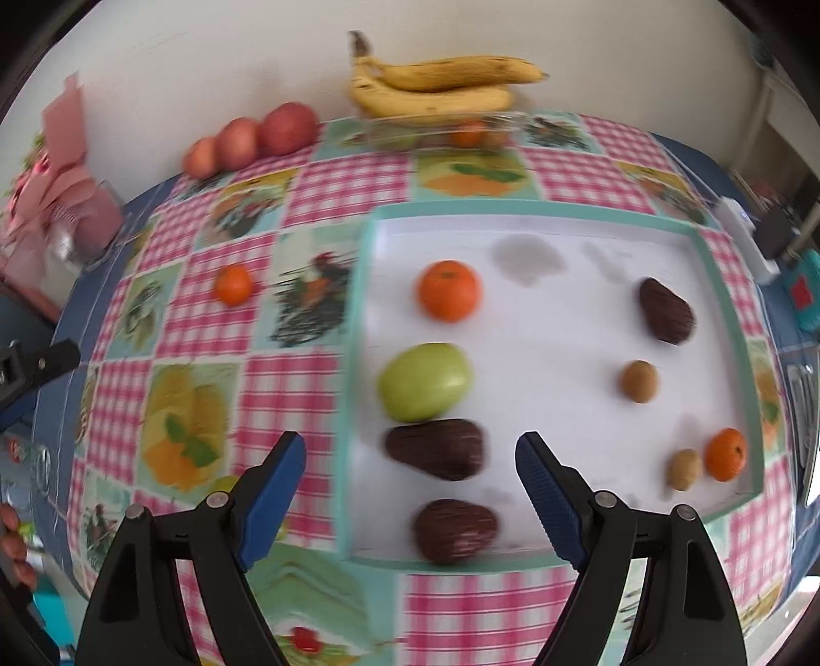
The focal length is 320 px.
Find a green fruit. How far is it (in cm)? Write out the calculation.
Position in the image: (428, 378)
Opposite edges: (384, 406), (465, 355)
Size in pixels = √((465 − 384)² + (406 − 355)²) = 96 px
True size ≈ 4.8 cm
Depth = focal length × true size ÷ size in pixels = 320 × 4.8 ÷ 96 = 16.0 cm
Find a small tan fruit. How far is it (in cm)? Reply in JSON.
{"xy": [639, 378], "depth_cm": 14.8}
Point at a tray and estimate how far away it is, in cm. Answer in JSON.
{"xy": [548, 348], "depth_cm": 18.4}
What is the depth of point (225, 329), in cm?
22.9
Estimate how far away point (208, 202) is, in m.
0.310
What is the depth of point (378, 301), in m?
0.212
